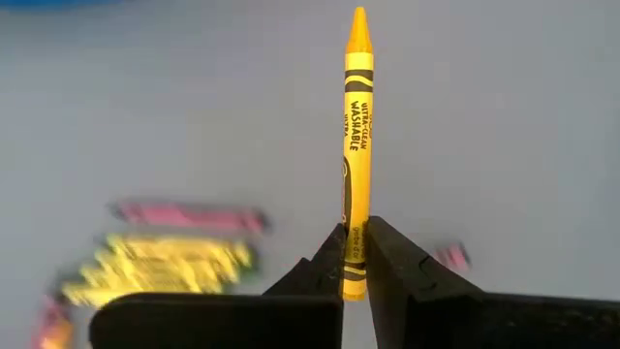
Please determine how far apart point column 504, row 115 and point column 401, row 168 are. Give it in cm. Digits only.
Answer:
6.1
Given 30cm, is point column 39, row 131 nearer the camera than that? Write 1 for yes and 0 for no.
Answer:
1
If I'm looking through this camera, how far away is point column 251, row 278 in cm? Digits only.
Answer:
16.4
